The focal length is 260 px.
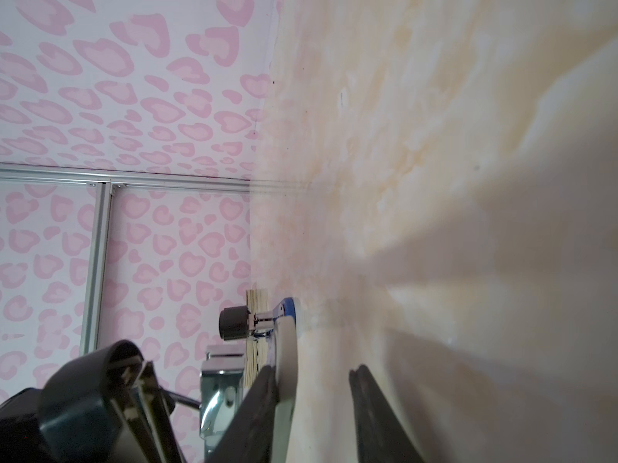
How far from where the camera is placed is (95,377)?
0.299 ft

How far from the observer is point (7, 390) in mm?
608

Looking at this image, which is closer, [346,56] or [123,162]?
[346,56]

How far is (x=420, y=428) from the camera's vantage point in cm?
8.1

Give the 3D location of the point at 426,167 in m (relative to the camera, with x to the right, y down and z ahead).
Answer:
(0.036, -0.018, 0.078)

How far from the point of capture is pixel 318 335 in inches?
6.87

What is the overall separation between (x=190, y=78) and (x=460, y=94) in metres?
0.50

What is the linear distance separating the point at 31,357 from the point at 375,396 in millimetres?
918

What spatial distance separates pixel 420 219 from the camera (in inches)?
3.19

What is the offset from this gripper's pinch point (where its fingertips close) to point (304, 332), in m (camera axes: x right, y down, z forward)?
(-0.003, 0.025, 0.114)

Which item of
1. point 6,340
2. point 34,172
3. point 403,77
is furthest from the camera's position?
point 34,172

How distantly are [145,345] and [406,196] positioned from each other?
83.0 centimetres

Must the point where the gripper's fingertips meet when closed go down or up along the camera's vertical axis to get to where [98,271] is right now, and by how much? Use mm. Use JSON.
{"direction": "down", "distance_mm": 46}

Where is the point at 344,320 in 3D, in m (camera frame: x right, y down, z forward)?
(0.019, 0.044, 0.136)

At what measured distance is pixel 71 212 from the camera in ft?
2.33

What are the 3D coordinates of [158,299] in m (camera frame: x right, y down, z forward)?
(-0.419, 0.180, 0.731)

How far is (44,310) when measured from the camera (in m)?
0.66

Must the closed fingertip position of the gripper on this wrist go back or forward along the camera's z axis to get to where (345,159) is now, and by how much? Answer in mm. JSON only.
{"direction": "forward", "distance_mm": 39}

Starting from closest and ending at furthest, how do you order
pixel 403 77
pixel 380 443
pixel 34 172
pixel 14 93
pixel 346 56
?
pixel 380 443, pixel 403 77, pixel 346 56, pixel 14 93, pixel 34 172

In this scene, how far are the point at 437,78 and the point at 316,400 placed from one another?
7.32 inches

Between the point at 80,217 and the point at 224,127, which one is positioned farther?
the point at 80,217

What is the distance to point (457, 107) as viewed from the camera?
0.223ft

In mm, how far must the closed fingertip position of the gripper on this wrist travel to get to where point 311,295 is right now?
97

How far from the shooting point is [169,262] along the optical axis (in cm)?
75.7

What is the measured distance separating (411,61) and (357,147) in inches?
1.62

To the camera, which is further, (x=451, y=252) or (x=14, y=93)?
(x=14, y=93)

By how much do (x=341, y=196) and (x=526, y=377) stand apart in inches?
3.99
